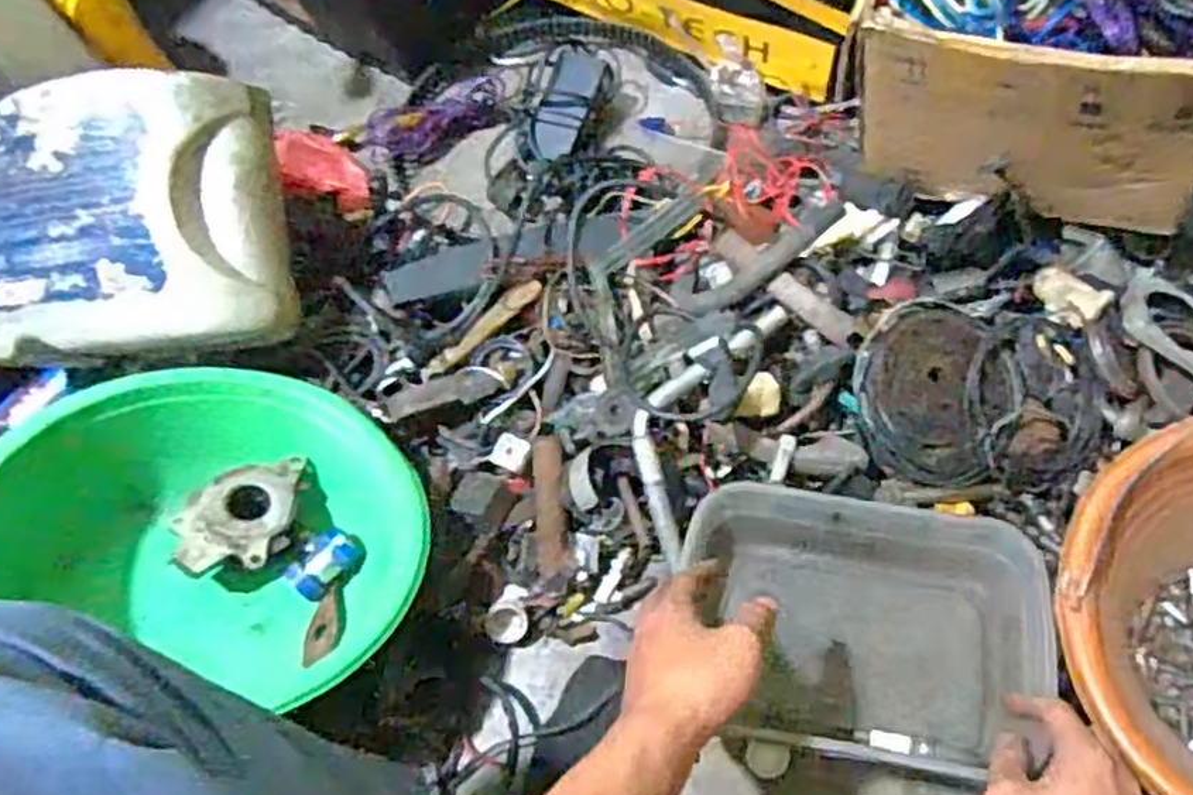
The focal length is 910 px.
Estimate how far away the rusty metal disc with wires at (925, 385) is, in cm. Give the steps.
Edge pixels: (935, 302), (935, 490)
Physical size ≈ 14.3 cm
Size in the image = 490 − 302 = 188 px
Depth = focal length × physical size / size in the image = 910 × 14.3 / 188 = 69.2 cm
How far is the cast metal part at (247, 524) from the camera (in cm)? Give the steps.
Edge pixels: (171, 521), (294, 520)
Physical size ≈ 9.0 cm
Size in the image = √((294 − 171)² + (521 − 520)²) = 123 px
Depth = focal length × physical size / size in the image = 910 × 9.0 / 123 = 66.6 cm
